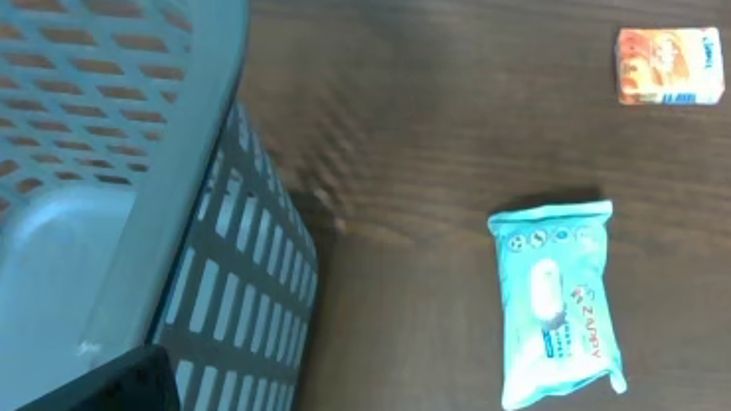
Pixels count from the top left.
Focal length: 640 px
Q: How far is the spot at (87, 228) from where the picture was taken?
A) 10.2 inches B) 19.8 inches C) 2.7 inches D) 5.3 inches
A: B
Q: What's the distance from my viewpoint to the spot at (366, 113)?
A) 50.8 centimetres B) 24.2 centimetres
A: A
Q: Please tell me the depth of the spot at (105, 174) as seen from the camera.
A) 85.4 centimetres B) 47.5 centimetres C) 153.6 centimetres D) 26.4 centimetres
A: B
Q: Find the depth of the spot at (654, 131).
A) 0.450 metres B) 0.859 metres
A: A
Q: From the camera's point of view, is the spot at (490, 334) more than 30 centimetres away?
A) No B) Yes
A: B
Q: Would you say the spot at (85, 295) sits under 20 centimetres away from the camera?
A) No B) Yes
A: A
